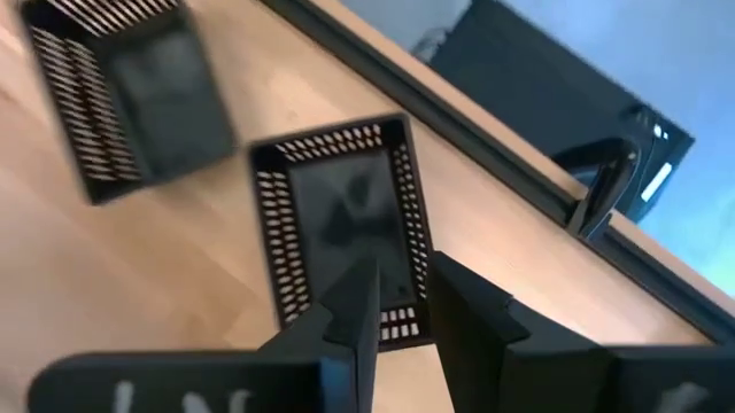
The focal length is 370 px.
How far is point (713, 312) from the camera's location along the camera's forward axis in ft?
0.908

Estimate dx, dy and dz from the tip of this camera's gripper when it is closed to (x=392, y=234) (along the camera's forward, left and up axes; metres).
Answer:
(0.192, -0.009, -0.006)

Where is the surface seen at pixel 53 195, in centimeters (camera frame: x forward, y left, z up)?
(31.7, 27.1, 0.8)

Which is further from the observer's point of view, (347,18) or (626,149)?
(347,18)

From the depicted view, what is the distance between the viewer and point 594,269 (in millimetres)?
294

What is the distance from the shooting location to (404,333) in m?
0.261

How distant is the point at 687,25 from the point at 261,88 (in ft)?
4.366

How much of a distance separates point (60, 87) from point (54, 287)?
0.557 ft

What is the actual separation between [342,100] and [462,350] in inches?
10.14

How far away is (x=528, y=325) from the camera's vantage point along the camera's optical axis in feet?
0.207

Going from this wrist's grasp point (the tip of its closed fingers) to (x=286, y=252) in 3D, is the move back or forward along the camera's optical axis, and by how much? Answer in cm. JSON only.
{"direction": "forward", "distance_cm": 16.9}

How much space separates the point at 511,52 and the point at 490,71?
0.173 ft

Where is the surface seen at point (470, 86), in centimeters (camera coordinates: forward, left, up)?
(61.0, -16.9, 19.5)

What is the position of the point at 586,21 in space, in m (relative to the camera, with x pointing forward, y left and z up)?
(1.076, -0.639, 0.537)

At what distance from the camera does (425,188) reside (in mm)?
303

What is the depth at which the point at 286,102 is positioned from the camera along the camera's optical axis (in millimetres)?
307

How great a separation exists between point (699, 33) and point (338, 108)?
4.286 feet

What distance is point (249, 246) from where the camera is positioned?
31.0 cm

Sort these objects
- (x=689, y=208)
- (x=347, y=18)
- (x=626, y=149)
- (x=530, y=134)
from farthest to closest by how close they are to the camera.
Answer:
(x=689, y=208)
(x=530, y=134)
(x=347, y=18)
(x=626, y=149)

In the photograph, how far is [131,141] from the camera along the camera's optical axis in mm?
304

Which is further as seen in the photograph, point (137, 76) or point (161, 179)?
point (137, 76)

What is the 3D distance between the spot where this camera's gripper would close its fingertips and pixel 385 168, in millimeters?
196

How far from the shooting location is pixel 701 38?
1.062 m

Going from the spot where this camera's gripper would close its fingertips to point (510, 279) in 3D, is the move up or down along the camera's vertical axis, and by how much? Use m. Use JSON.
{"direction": "down", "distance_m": 0.042}

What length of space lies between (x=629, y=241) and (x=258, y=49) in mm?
329

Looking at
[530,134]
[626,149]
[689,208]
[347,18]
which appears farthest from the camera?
[689,208]

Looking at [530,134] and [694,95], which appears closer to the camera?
[530,134]
